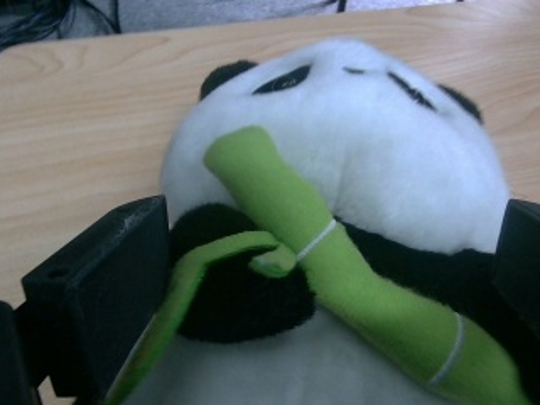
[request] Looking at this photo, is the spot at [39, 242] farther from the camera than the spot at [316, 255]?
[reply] Yes.
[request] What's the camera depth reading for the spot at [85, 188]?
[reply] 22.0cm.
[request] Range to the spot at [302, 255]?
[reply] 9.9cm.
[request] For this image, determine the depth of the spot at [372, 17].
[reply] 30.0cm.
